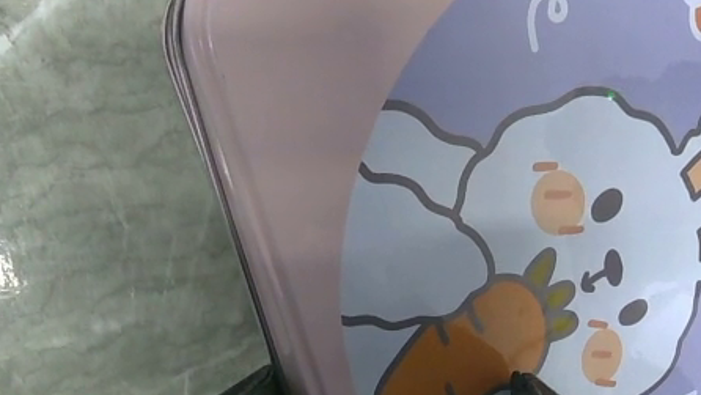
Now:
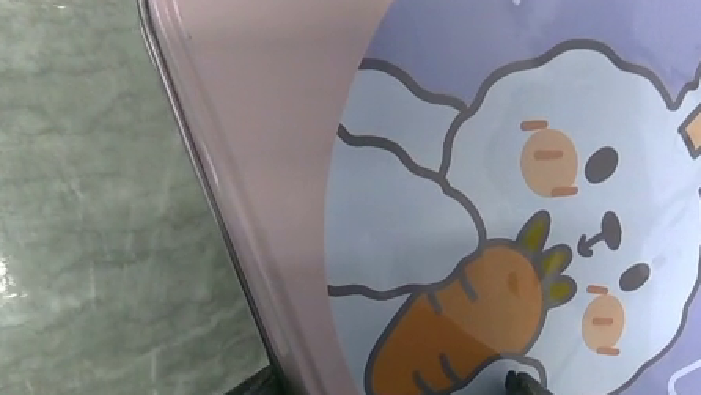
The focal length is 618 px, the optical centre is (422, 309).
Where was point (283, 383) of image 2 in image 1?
on the gripper
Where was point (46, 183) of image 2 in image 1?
[94, 214]
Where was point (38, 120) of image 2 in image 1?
[90, 155]
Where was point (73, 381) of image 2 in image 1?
out of view
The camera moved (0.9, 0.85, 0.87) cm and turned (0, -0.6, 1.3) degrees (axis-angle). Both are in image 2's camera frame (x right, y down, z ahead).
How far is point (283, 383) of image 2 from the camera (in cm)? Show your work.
Match in image 1: it moves with the camera, so can't triangulate
Estimated depth ≈ 13.4 cm
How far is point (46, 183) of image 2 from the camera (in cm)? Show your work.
Match in image 1: (94, 214)
Lens distortion: small
With the camera's turn undone = (94, 214) rotated by (0, 0.6, -1.3) degrees = (100, 222)
Parallax in x = 100 − 46 = 54 px
Pixels from centre = 100 − 422 = -322 px
Depth = (focal length × move right − pixels from centre × move ahead) / parallax = (618 × 0.9 − (-322) × 0.87) / 54 = (556.2 − (-280.14)) / 54 = 836.34 / 54 = 15.5 cm
